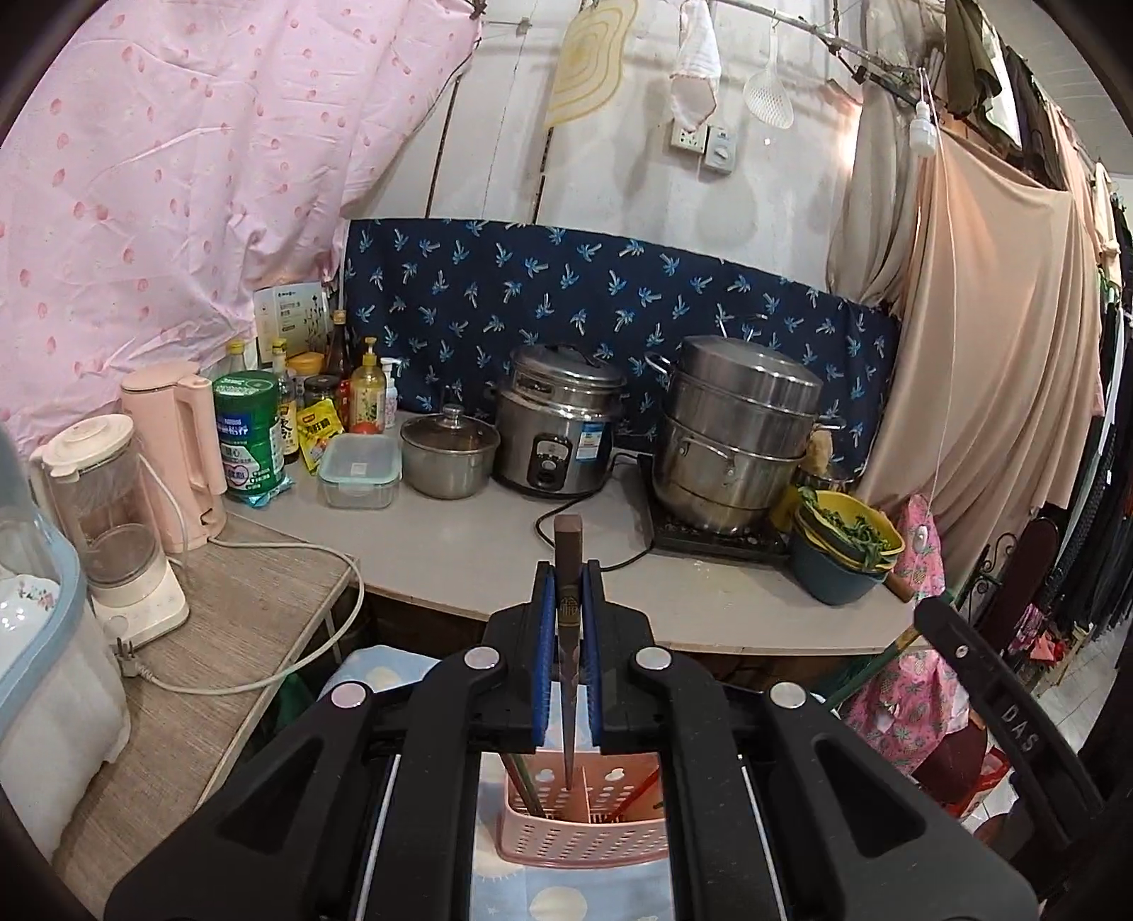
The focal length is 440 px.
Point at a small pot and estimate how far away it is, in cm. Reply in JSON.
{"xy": [450, 449], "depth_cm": 73.4}
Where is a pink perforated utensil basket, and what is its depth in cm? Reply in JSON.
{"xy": [568, 832], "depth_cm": 22.9}
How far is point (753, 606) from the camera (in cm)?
64.5
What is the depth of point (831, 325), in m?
0.915
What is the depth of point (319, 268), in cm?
86.4
